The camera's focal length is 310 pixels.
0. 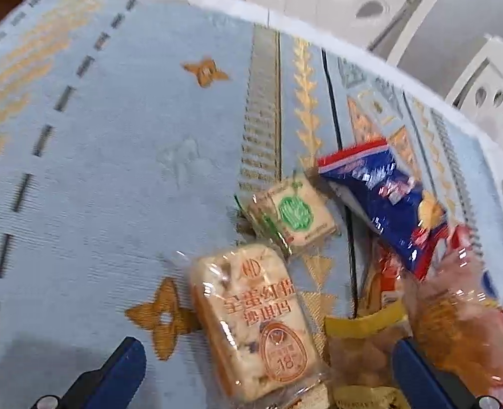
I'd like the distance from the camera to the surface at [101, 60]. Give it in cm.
Looking through the camera, the surface at [101, 60] is about 22 centimetres away.
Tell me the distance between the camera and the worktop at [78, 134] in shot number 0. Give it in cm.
Looking through the camera, the worktop at [78, 134] in shot number 0 is about 18 centimetres away.
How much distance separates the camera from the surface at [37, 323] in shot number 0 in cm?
The distance from the camera to the surface at [37, 323] in shot number 0 is 12 centimetres.
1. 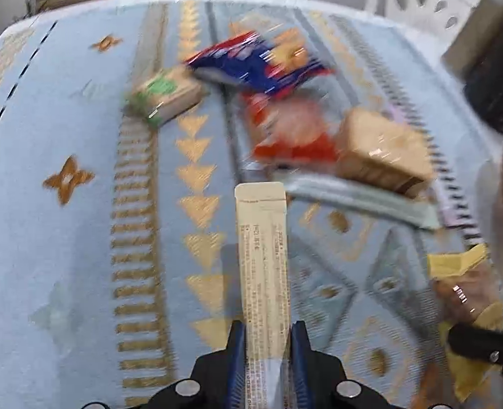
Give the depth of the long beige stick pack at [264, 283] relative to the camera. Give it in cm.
Along the camera's viewing axis, the long beige stick pack at [264, 283] is 13 centimetres out.
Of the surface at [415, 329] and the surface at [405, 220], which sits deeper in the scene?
Checking the surface at [415, 329] against the surface at [405, 220], the farther from the camera turns out to be the surface at [405, 220].
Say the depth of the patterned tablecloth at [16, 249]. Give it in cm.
The patterned tablecloth at [16, 249] lies at roughly 16 centimetres from the camera.
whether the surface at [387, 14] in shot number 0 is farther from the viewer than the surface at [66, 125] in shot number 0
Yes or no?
yes
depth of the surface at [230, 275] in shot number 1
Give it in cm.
The camera depth at the surface at [230, 275] in shot number 1 is 18 centimetres.
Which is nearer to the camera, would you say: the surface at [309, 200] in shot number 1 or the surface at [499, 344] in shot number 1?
When the surface at [309, 200] in shot number 1 and the surface at [499, 344] in shot number 1 are compared by distance to the camera, the closer is the surface at [499, 344] in shot number 1.
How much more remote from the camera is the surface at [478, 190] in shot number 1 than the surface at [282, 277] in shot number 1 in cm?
Compared with the surface at [282, 277] in shot number 1, the surface at [478, 190] in shot number 1 is farther from the lens by 14 centimetres.
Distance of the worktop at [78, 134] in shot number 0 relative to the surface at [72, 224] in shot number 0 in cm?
Straight-line distance, the surface at [72, 224] in shot number 0 to the worktop at [78, 134] in shot number 0: 7 centimetres.
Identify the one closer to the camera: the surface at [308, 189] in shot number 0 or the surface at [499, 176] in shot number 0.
Between the surface at [308, 189] in shot number 0 and the surface at [499, 176] in shot number 0, the one that comes first in depth is the surface at [308, 189] in shot number 0.
